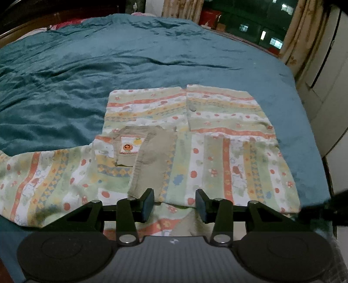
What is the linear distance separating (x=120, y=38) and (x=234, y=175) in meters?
0.86

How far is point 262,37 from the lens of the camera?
187.1 centimetres

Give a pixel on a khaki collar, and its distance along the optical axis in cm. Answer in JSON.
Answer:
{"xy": [150, 157], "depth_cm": 19.5}

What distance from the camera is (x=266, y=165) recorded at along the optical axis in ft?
0.73

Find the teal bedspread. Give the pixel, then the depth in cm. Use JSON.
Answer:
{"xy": [87, 72], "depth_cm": 37.7}

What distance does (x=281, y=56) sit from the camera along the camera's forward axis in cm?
135.7

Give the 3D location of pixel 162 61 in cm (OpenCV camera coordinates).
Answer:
(-3.6, -30.5, 46.9)

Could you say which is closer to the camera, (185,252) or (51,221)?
(185,252)

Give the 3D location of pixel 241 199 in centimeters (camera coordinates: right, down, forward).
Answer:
(8.3, 5.7, 18.2)

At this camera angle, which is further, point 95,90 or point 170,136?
point 95,90

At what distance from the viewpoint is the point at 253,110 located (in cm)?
31.0

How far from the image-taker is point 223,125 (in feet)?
0.85

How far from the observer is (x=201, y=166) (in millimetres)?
198

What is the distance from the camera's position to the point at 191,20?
1.63 m

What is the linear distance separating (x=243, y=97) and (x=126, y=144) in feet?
0.96

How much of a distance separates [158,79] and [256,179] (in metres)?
0.32

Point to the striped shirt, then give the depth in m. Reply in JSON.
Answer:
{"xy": [169, 142], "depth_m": 0.210}

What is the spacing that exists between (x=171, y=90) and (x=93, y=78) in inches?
8.58

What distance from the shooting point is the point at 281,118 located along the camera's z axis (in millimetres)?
346

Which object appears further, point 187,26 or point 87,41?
point 187,26
